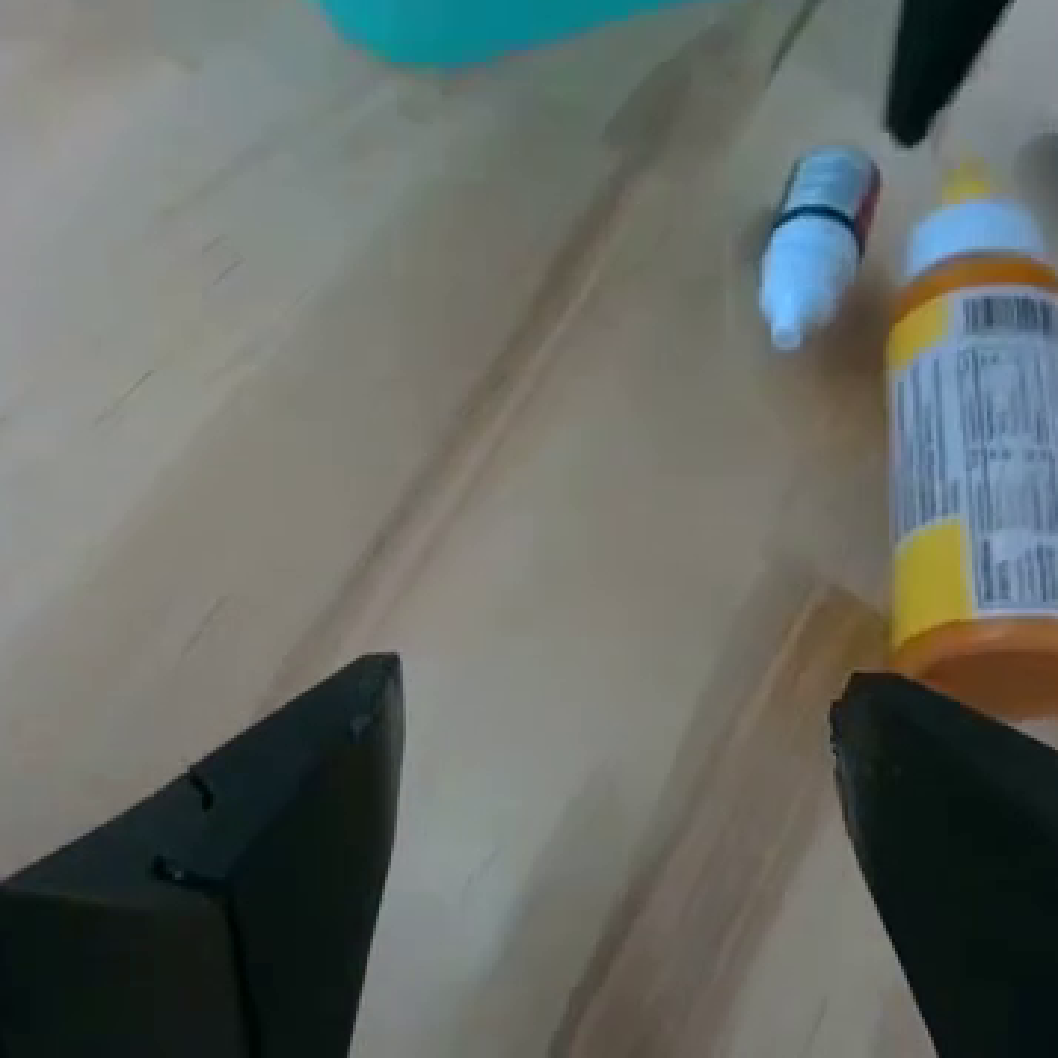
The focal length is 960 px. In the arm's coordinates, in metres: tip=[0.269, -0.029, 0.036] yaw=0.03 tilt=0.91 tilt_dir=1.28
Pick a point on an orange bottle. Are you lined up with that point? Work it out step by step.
Orange bottle: pixel (1006, 478)
Where the gripper would land, going straight down: (523, 774)
Gap right in the picture ≈ 0.069 m
Gap up in the picture ≈ 0.046 m
Picture right, in the arm's axes = (cos(yaw), sin(yaw)) = (cos(0.03), sin(0.03)) = (1.000, 0.030)
Picture up, in the arm's axes = (-sin(yaw), cos(yaw)) = (-0.030, 1.000)
Move = gap right · picture right + gap up · picture up = 0.069 · (1.000, 0.030) + 0.046 · (-0.030, 1.000) = (0.068, 0.048) m
Target = tip + move = (0.269, -0.029) + (0.068, 0.048) = (0.337, 0.019) m
Distance to move = √(0.068² + 0.048²) = 0.083 m
Lined up (within 0.02 m)? 0.083 ≥ 0.02, so no
